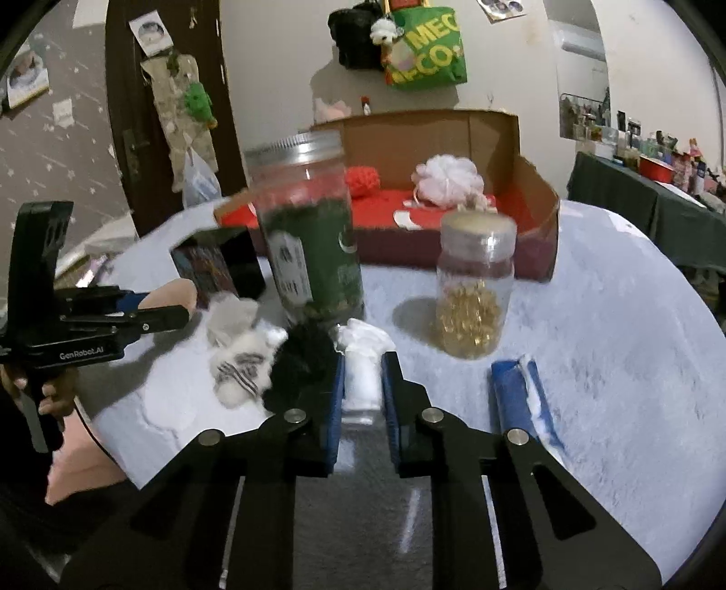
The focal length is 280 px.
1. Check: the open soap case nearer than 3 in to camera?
No open soap case visible
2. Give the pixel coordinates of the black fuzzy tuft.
column 300, row 359
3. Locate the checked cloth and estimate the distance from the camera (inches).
Not found
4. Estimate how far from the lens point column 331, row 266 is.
About 6.1 in
